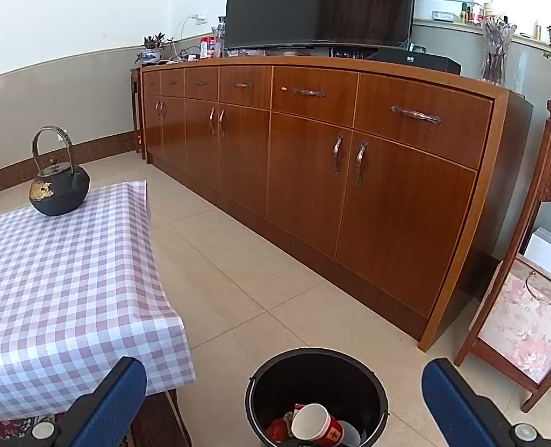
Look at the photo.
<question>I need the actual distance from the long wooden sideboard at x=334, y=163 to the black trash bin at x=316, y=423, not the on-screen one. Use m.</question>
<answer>0.751</answer>
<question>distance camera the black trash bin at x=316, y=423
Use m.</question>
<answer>0.473</answer>
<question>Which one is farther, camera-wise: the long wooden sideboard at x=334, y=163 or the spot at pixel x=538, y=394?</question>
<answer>long wooden sideboard at x=334, y=163</answer>
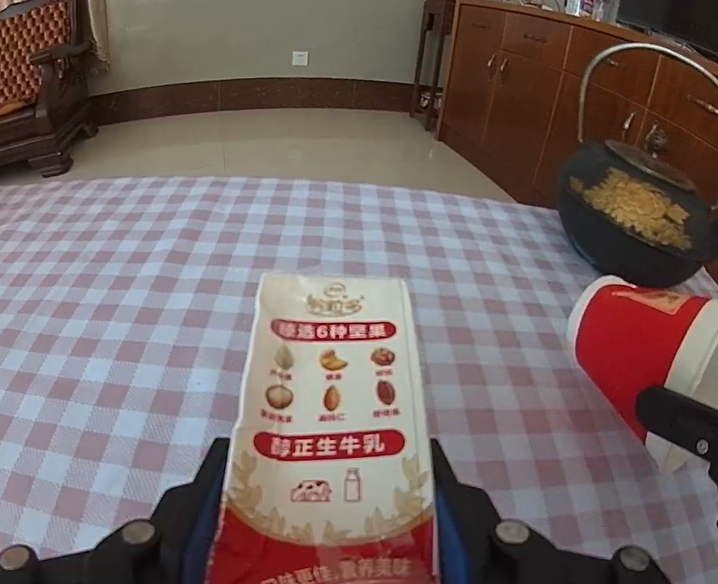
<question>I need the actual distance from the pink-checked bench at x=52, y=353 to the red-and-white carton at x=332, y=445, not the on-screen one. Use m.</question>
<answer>0.182</answer>
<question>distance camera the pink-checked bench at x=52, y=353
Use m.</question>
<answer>0.189</answer>
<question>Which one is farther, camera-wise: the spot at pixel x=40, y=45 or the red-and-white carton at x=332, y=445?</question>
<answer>spot at pixel x=40, y=45</answer>
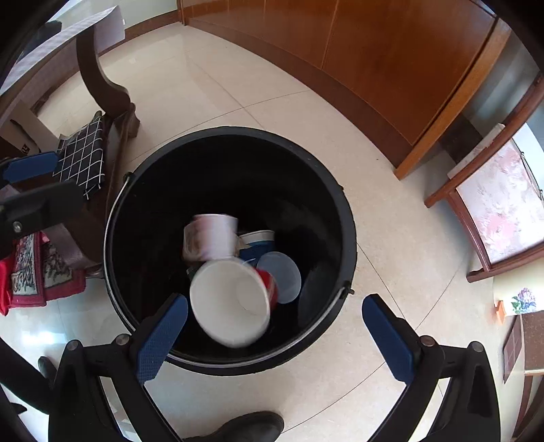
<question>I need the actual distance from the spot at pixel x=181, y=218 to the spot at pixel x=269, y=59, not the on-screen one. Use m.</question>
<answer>0.857</answer>
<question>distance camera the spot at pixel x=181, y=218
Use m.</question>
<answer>0.287</answer>
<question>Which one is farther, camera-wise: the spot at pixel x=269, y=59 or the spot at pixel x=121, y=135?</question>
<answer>spot at pixel x=269, y=59</answer>
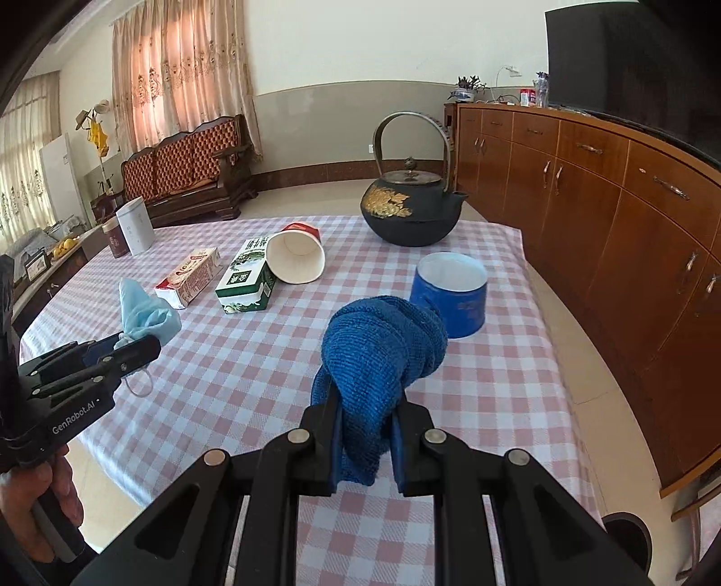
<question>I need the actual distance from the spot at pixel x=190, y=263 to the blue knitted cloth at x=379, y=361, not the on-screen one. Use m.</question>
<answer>0.380</answer>
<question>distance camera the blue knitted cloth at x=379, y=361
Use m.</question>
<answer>0.102</answer>
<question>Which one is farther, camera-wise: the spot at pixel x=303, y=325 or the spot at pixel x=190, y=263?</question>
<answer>spot at pixel x=190, y=263</answer>
